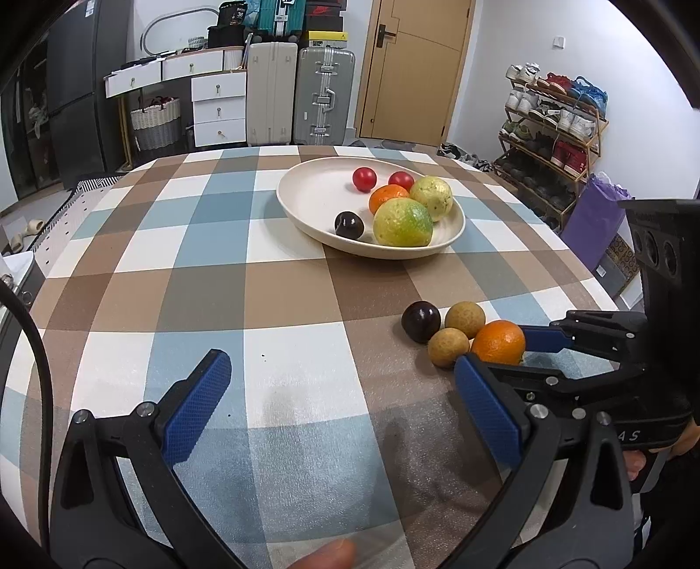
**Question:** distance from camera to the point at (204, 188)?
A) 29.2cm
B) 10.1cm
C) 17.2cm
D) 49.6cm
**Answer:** A

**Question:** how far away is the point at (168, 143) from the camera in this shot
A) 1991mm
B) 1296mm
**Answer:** B

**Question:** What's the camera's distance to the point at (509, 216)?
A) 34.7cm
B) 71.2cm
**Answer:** A

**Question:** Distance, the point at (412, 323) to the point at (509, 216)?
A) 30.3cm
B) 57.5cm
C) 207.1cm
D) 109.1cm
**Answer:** A

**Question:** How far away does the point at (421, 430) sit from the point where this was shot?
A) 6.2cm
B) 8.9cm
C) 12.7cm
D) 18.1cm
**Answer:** C

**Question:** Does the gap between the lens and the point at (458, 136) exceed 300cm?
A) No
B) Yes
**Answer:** A

